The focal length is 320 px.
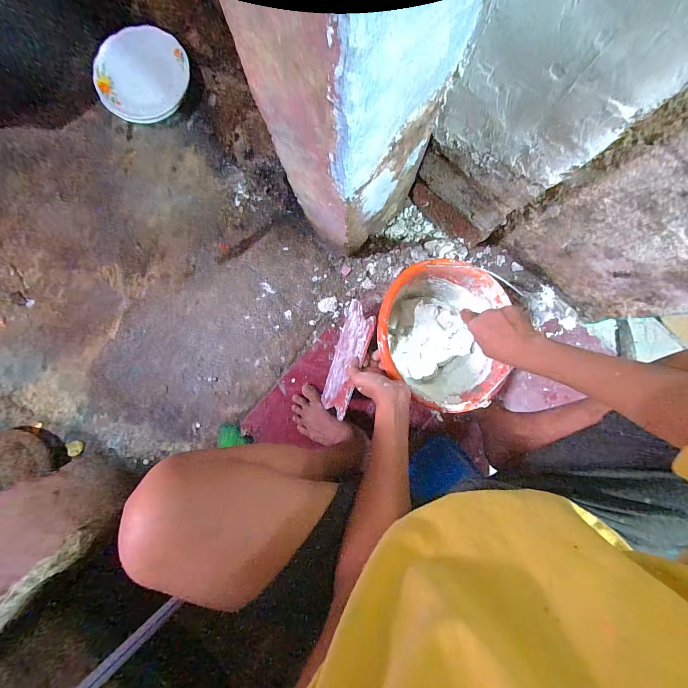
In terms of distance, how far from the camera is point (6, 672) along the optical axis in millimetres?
495

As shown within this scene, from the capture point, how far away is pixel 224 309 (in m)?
0.70

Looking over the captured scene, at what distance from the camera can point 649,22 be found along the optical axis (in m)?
0.23

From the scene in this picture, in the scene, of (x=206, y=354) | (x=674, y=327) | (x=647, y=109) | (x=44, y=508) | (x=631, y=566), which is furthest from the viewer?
(x=674, y=327)

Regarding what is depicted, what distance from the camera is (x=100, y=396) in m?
0.72

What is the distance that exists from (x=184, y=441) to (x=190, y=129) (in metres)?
0.72

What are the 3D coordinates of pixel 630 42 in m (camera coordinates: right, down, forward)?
(0.216, -0.228, 0.241)

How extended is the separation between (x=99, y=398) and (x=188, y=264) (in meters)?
0.36

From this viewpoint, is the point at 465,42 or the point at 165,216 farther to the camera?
the point at 165,216

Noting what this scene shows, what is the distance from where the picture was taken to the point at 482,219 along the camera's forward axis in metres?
0.57

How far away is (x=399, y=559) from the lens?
0.28 meters

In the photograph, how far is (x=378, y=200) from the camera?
0.51 m

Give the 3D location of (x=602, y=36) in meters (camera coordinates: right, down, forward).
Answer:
(0.201, -0.239, 0.249)

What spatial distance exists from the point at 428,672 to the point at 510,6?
1.608 feet

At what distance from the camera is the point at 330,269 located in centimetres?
69.3

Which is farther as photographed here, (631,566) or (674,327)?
(674,327)

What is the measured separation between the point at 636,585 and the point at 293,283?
64.2 centimetres

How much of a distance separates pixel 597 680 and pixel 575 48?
0.44 meters

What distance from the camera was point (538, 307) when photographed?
687mm

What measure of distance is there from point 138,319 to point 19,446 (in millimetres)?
350

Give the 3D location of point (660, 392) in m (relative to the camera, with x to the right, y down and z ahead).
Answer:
(0.303, 0.047, 0.305)

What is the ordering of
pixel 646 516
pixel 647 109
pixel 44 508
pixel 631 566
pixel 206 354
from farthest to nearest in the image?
pixel 206 354
pixel 44 508
pixel 646 516
pixel 647 109
pixel 631 566

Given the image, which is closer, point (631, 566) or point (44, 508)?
point (631, 566)
